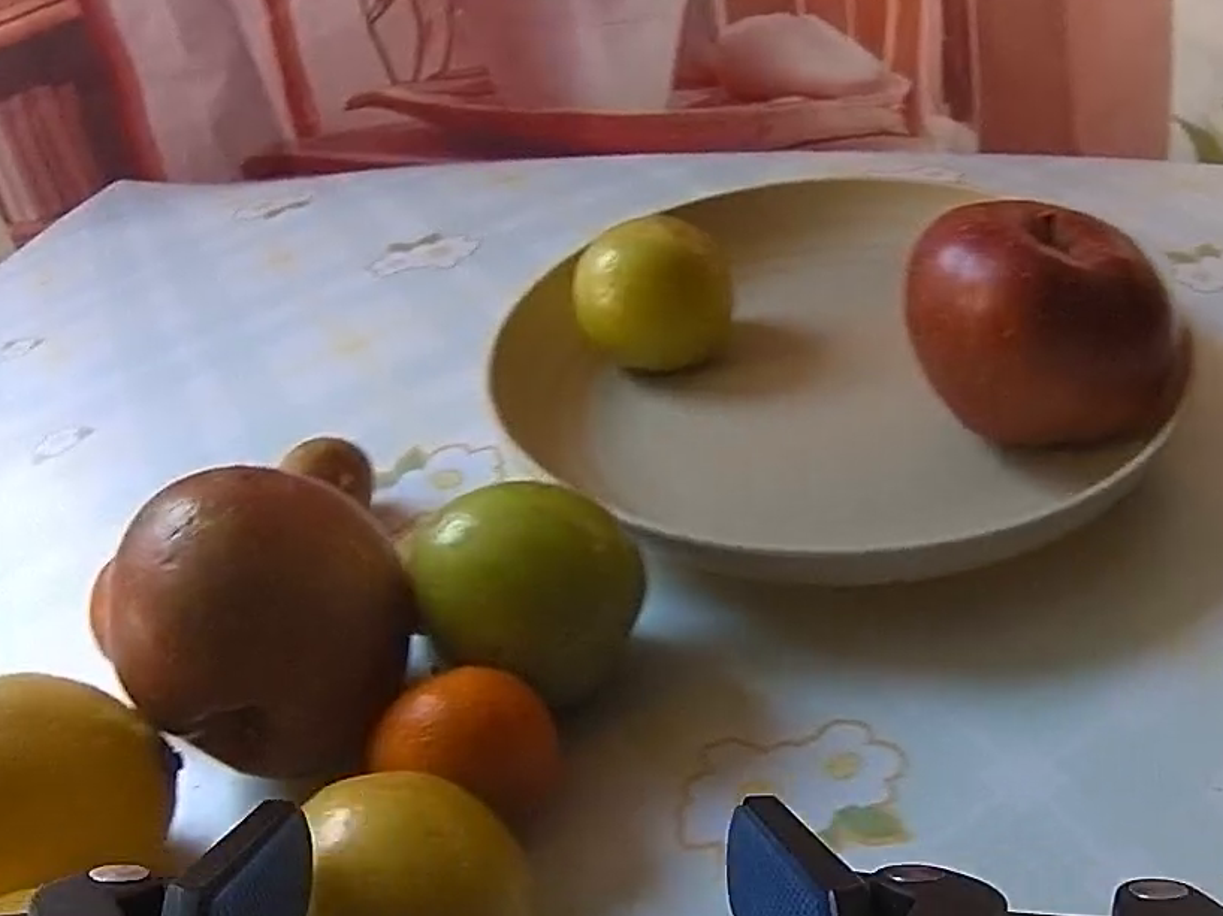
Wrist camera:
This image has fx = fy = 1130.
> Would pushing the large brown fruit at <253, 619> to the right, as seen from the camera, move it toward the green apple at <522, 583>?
yes
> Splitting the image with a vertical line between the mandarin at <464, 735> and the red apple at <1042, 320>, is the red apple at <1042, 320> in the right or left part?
right
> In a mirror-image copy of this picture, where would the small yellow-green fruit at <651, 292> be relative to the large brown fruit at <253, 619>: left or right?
left
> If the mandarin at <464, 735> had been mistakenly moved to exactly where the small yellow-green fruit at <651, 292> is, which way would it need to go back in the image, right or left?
left
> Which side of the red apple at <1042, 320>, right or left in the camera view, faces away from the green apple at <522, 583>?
right
